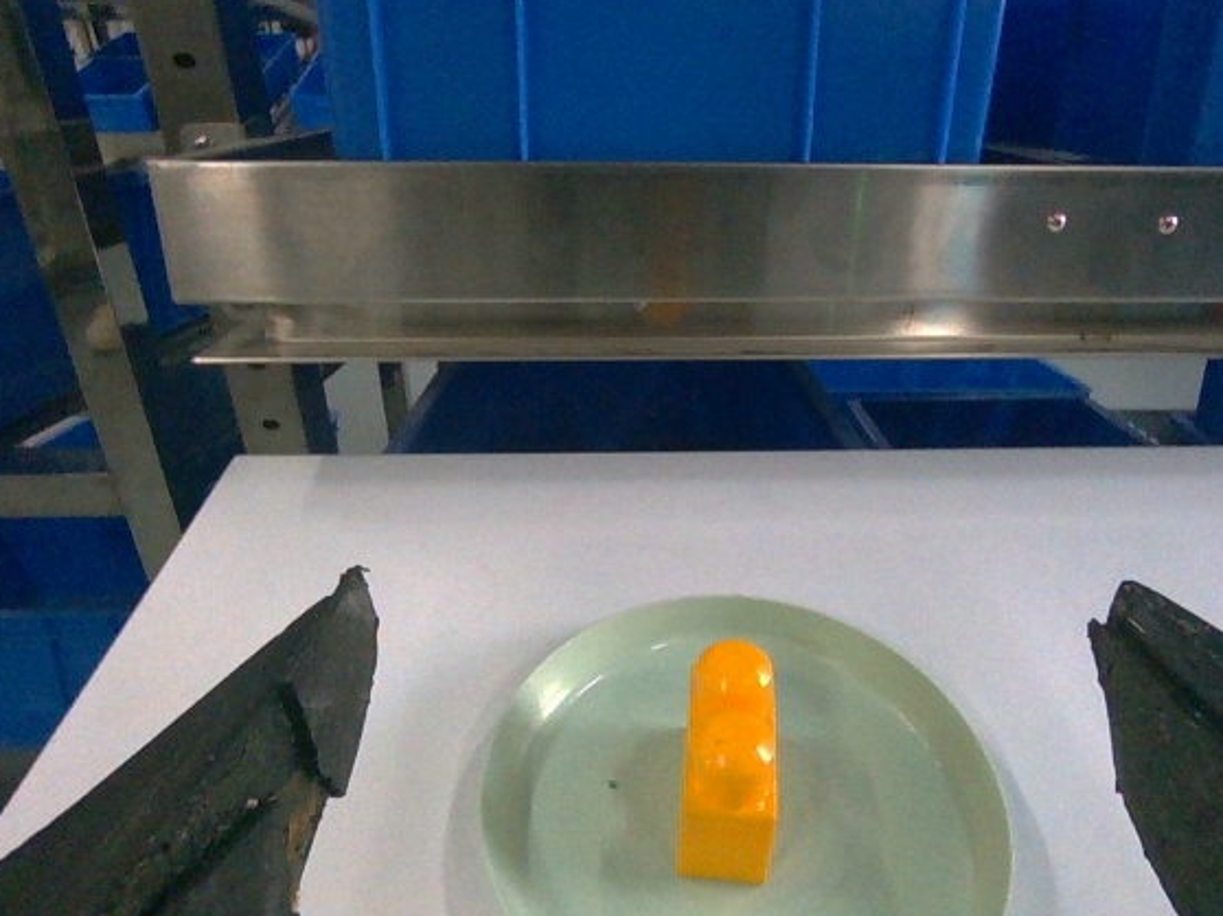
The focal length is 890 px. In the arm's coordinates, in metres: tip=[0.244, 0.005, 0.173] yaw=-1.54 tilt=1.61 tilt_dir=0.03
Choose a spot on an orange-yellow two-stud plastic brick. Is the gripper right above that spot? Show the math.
Orange-yellow two-stud plastic brick: at (733, 763)
Spot straight below the gripper: below the picture
Gap right in the picture ≈ 0.019 m
Gap up in the picture ≈ 0.116 m
Picture right, in the arm's axes = (cos(yaw), sin(yaw)) = (cos(-1.54), sin(-1.54)) = (0.031, -1.000)
Picture up, in the arm's axes = (-sin(yaw), cos(yaw)) = (1.000, 0.031)
Move = gap right × picture right + gap up × picture up = 0.019 × (0.031, -1.000) + 0.116 × (1.000, 0.031) = (0.117, -0.015) m
New position = tip + move = (0.244, 0.005) + (0.117, -0.015) = (0.361, -0.010) m
Length of the move = √(0.117² + (-0.015)²) = 0.118 m
Lined up (within 0.02 m)? 0.118 ≥ 0.02, so no
